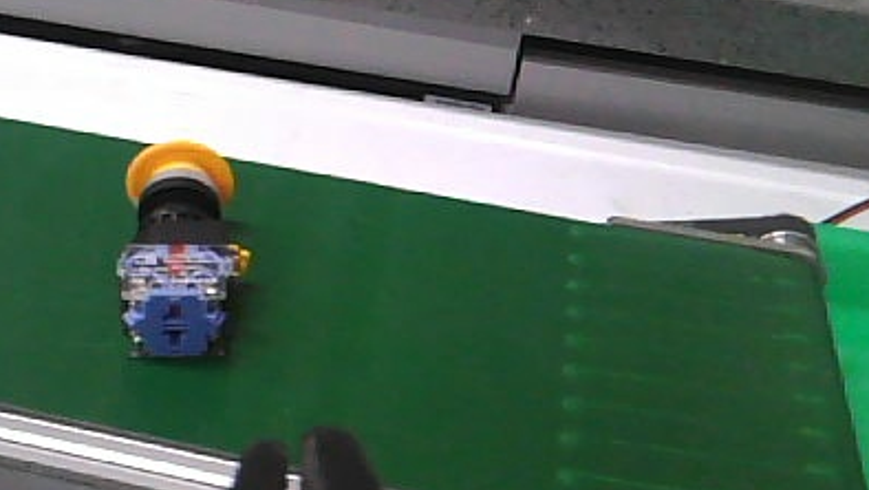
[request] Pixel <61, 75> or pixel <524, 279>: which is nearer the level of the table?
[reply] pixel <61, 75>
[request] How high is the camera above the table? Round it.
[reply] 33 cm
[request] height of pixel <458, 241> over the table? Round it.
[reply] 7 cm
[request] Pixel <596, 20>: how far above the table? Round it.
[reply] 7 cm
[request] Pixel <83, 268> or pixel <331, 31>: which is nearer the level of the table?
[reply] pixel <331, 31>
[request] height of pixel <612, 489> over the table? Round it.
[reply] 7 cm
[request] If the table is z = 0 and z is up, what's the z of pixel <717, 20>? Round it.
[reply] 8 cm
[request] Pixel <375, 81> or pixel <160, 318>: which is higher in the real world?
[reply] pixel <160, 318>
